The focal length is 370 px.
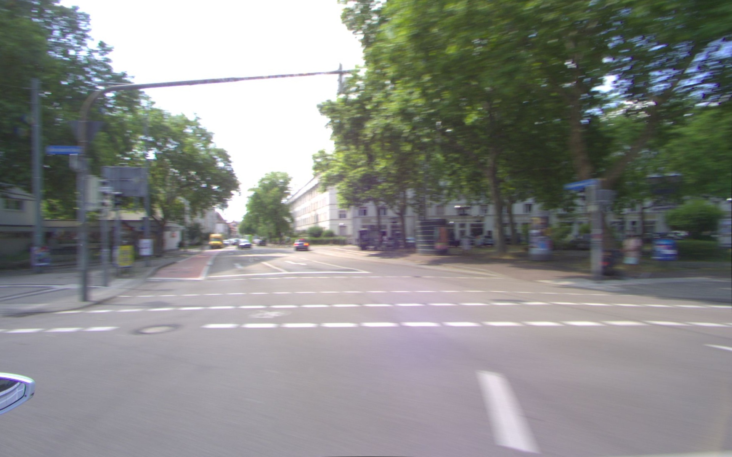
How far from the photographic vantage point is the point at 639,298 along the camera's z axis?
9.84m

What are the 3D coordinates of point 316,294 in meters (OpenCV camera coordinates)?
(-1.37, 1.57, 10.34)

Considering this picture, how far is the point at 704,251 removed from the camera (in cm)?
1819

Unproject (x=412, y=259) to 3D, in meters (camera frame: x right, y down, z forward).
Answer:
(3.44, 1.74, 27.88)

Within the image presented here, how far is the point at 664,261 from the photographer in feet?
50.9

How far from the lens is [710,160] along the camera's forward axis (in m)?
36.2

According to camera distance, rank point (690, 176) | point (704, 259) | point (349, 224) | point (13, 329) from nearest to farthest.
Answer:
point (13, 329) → point (704, 259) → point (690, 176) → point (349, 224)

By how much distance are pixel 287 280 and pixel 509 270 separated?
9976 millimetres

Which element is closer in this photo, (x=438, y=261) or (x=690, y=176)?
(x=438, y=261)

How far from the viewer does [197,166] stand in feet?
145

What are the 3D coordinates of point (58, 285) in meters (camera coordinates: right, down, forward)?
(-10.47, 1.64, 12.75)

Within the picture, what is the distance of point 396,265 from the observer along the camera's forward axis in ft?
77.1

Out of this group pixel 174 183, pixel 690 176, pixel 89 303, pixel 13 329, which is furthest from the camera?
pixel 174 183

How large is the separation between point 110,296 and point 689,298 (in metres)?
15.5

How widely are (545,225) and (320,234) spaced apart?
180 ft

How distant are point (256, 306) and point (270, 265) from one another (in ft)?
45.4

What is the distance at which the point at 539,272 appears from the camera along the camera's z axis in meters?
16.3

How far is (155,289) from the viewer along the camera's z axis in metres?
12.2

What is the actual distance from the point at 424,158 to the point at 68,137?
27445 mm

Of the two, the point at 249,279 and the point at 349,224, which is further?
the point at 349,224

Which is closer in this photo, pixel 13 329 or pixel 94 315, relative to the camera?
pixel 13 329

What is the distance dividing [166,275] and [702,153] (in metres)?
46.7

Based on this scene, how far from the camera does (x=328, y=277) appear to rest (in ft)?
48.6
